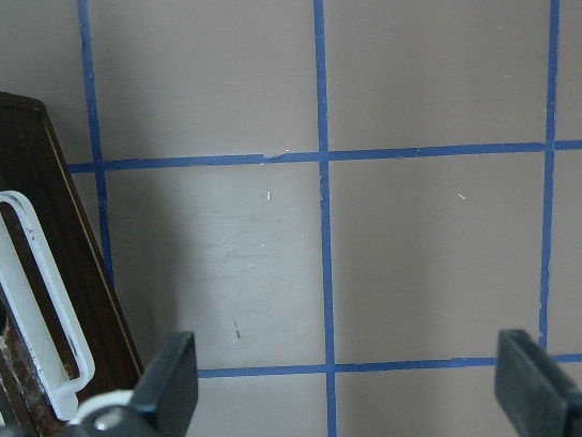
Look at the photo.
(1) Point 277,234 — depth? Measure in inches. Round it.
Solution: Approximately 21 in
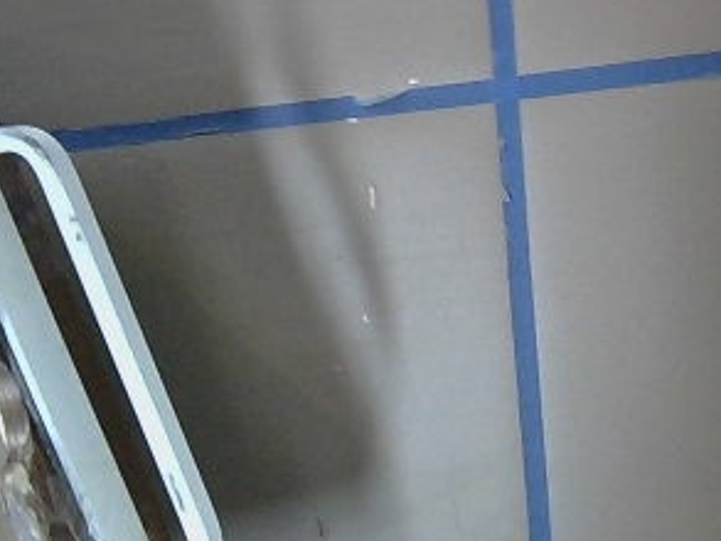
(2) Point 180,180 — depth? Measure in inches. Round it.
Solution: Approximately 21 in
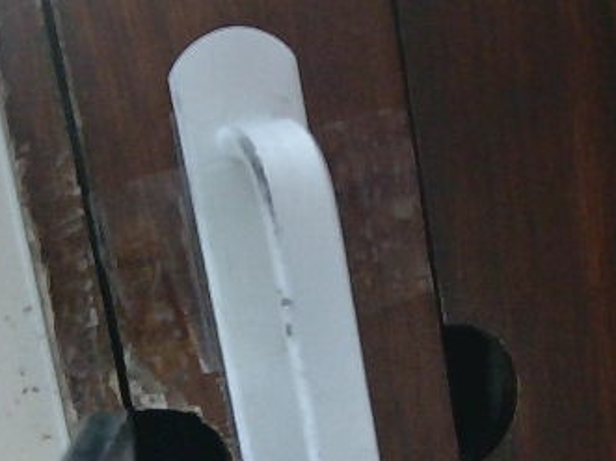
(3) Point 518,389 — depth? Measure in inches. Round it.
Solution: Approximately 9 in
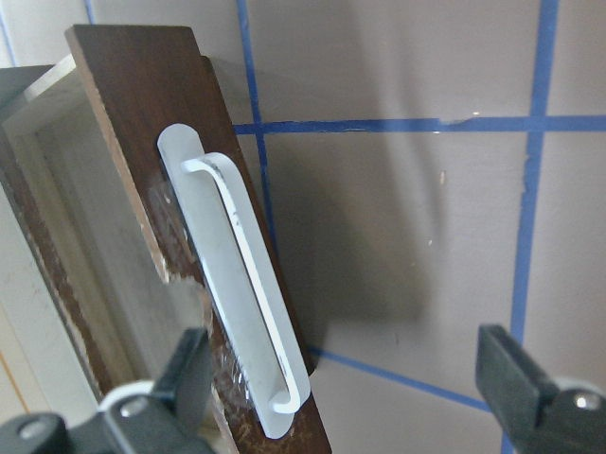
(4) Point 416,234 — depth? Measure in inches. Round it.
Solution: Approximately 14 in
